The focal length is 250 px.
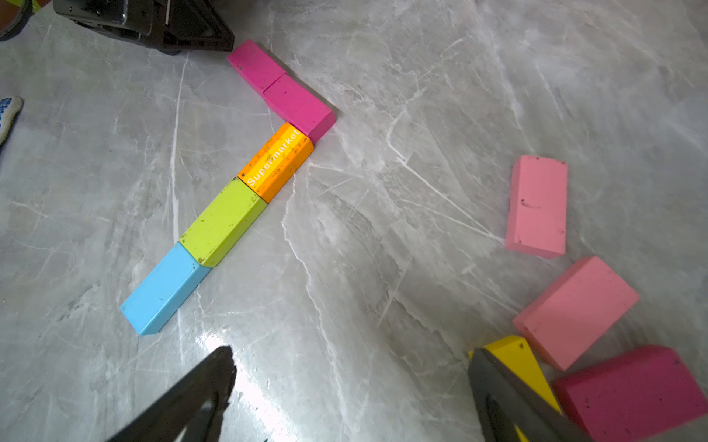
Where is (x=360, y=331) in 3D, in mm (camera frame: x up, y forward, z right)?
(-69, 165, 6)

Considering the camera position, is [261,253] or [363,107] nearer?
[261,253]

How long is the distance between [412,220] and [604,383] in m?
0.130

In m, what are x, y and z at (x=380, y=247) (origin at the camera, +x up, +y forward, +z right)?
(-0.018, 0.179, 0.021)

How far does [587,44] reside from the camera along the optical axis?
0.678 feet

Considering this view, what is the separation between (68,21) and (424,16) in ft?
1.392

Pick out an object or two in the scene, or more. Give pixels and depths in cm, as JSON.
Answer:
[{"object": "yellow block", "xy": [517, 356], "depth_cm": 13.8}]

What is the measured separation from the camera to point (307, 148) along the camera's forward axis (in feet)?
0.657

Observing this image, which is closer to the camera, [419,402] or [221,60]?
[419,402]

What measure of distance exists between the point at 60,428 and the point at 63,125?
25.7 centimetres

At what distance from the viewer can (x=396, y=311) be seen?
0.166 meters

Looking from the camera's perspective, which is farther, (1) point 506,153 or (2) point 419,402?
(1) point 506,153

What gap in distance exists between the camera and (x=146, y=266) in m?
0.198

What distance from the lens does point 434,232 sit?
17.8 cm

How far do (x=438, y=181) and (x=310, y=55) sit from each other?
0.169 metres

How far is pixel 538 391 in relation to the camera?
132 mm

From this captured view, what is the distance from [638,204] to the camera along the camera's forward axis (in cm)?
16.6

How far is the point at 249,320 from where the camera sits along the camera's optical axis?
0.578 feet
